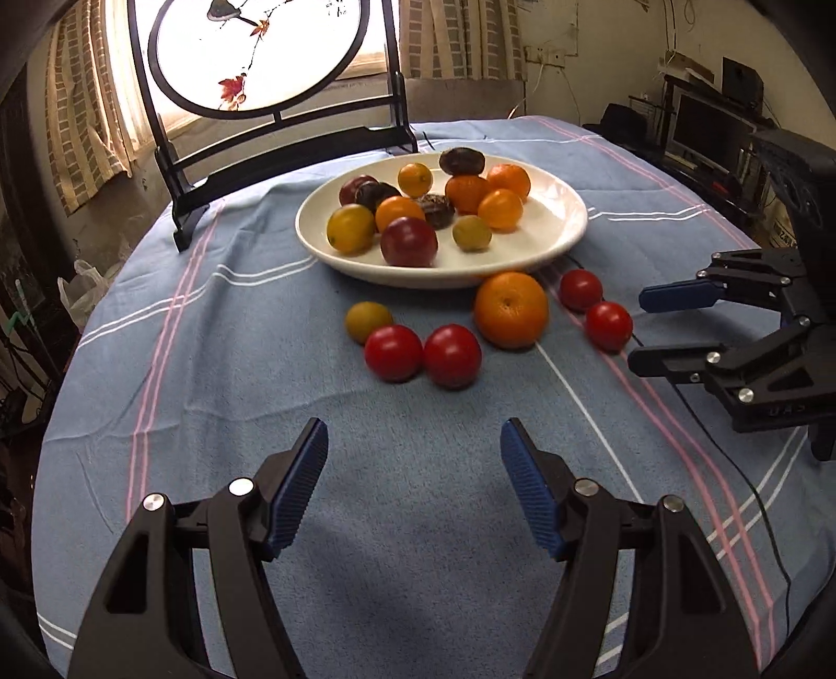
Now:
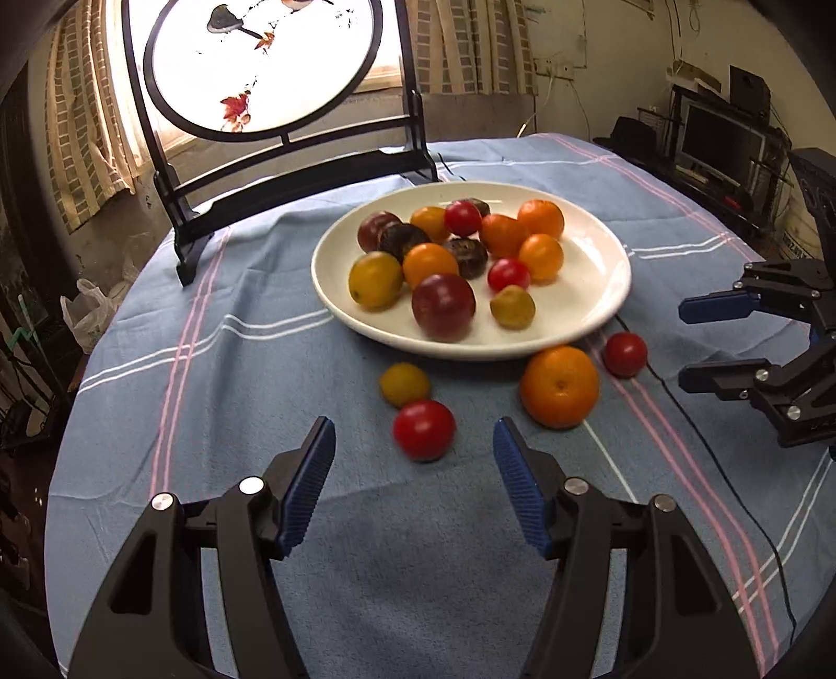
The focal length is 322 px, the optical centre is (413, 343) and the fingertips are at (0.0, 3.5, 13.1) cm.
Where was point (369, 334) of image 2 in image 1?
[341, 267]
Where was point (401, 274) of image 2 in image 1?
[373, 223]
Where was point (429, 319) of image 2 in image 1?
[394, 253]
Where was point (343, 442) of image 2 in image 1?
[313, 360]
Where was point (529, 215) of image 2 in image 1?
[495, 176]
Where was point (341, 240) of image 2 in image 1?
[325, 200]
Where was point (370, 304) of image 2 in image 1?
[346, 249]
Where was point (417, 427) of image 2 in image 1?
[384, 346]
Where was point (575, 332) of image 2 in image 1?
[523, 258]
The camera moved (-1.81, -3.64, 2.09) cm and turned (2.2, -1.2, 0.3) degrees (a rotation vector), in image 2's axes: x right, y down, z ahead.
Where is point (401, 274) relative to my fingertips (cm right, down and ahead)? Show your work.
Match in image 1: (373, 223)
Lens distortion: too large to triangulate
Depth by eye: about 22.2 cm
Right of the camera = (x - centre x) * depth / focal length = (401 - 413) * 22.2 / 322 = -0.8 cm
Down from the camera = (y - centre y) * depth / focal length = (274 - 343) * 22.2 / 322 = -4.8 cm
Offset = (right, down, depth) - fingertips = (-0.8, -4.8, 22.2) - (0.0, 3.5, 13.1) = (-0.8, -8.3, 9.1) cm
Between the fingers? no
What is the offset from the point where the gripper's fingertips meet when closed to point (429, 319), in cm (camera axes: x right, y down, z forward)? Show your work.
Match in image 1: (394, 253)
Lens distortion: small
Corrected for the turn = (394, 253) rotated by (-2.2, 1.2, -0.3) degrees = (400, 266)
Shift in y = 266 - 319 = -53 px
Pixels from centre = 266 - 343 = -77 px
Depth = (focal length * move down - pixels from centre * move ahead) / shift = (322 * (-3.64) - (-77) * 2.09) / (-53) = (-1172.08 - (-160.93)) / (-53) = -1011.15 / (-53) = 19.1 cm
Right of the camera = (x - centre x) * depth / focal length = (429 - 413) * 19.1 / 322 = 0.9 cm
Down from the camera = (y - centre y) * depth / focal length = (319 - 343) * 19.1 / 322 = -1.4 cm
Offset = (right, down, depth) - fingertips = (0.9, -1.4, 19.1) - (0.0, 3.5, 13.1) = (0.9, -4.9, 6.0) cm
Between the fingers? no
